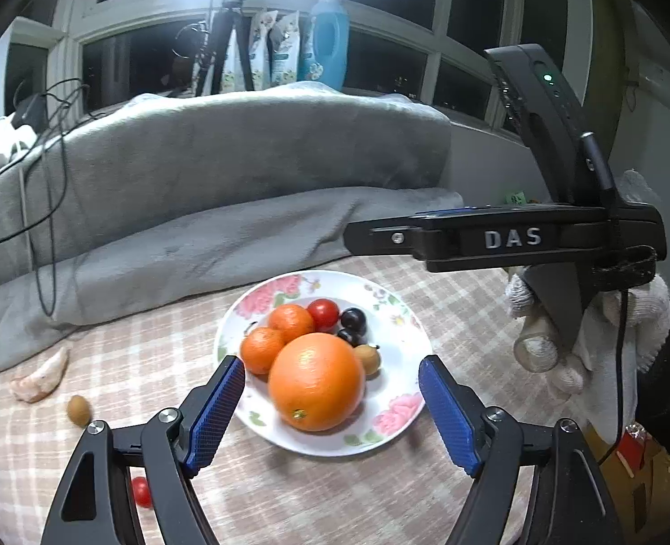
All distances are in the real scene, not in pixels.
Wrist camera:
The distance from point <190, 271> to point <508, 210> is 27.5 centimeters.
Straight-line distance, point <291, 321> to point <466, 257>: 15.4 centimeters.
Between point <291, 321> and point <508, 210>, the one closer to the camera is point <508, 210>.
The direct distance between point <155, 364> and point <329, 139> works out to 31.1 centimeters.
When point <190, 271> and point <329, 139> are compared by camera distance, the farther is point <329, 139>.
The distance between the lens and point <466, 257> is 9.7 centimeters.
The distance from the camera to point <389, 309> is 26.1 centimeters.
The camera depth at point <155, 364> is 20.6 centimeters.
